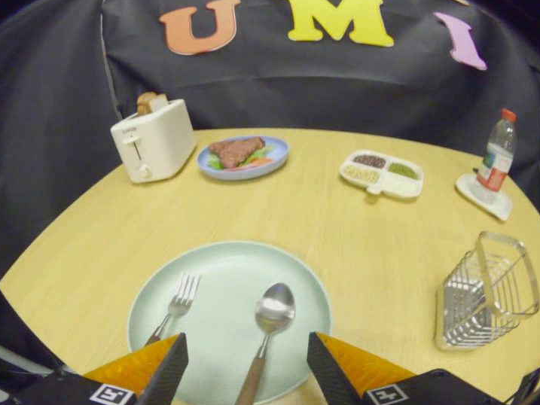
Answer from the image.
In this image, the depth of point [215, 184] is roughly 477 mm.
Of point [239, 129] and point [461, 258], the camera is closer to point [461, 258].
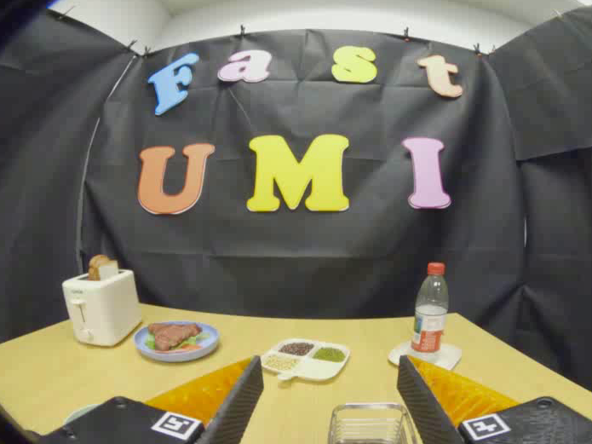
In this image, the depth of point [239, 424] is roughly 85 mm.
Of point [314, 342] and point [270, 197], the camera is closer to point [314, 342].
